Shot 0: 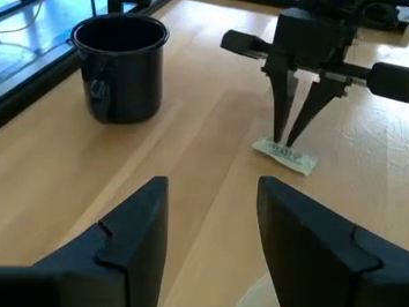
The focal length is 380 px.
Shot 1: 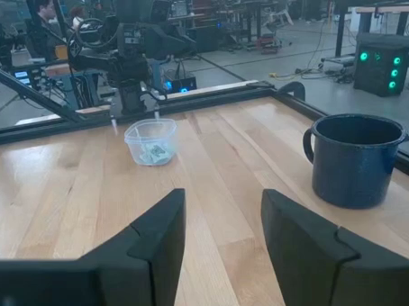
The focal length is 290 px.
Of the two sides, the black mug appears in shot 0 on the left.
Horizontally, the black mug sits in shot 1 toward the right.
